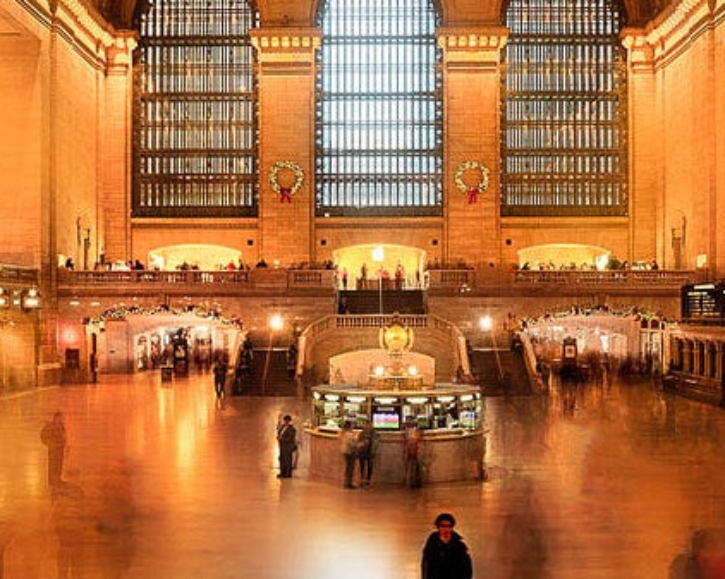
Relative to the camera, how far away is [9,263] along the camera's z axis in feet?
124

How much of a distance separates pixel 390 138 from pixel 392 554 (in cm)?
3868

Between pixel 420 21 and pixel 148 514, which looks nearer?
pixel 148 514

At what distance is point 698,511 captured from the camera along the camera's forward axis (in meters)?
14.4

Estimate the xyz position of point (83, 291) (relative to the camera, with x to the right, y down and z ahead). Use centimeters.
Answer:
(-861, 3, 4049)

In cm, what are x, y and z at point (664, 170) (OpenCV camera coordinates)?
(1084, -428, 4701)

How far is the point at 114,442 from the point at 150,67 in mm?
30821

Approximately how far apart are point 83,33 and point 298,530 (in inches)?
1341

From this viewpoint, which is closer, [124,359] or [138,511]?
[138,511]

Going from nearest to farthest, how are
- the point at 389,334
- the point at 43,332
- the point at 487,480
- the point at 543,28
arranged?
the point at 487,480
the point at 389,334
the point at 43,332
the point at 543,28

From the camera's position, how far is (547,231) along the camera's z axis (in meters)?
49.2

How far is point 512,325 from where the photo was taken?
1562 inches

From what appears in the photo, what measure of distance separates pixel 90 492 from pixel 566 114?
3695 centimetres

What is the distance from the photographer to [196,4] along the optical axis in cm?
4949

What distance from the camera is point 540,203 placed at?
49.4 m

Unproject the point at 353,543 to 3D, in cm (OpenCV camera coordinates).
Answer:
(-9, 237, 1251)

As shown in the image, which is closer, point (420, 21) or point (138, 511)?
point (138, 511)

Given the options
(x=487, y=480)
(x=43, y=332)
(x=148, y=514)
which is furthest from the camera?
(x=43, y=332)

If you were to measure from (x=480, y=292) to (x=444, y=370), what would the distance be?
266 inches

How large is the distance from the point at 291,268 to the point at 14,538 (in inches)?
1164

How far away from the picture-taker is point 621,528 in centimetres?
1322

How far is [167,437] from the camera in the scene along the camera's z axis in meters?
21.9

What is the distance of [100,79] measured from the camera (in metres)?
47.8
